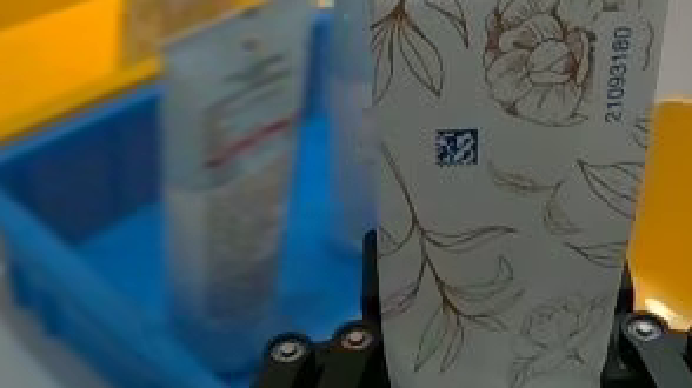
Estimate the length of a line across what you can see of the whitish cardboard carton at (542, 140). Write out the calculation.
Real size ≈ 3.5 cm
Edge pixels: (371, 144), (648, 138)
Size in the image = √((648 - 371)² + (144 - 138)²) = 277 px
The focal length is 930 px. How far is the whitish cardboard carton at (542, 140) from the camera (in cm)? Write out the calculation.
Distance from the camera = focal length × real size / size in the image = 930 × 3.5 / 277 = 11.8 cm
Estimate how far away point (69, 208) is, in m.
0.43
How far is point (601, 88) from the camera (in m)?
0.11
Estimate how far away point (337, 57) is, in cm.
40.4
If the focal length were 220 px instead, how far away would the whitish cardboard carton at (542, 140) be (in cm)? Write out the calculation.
Distance from the camera = focal length × real size / size in the image = 220 × 3.5 / 277 = 2.8 cm
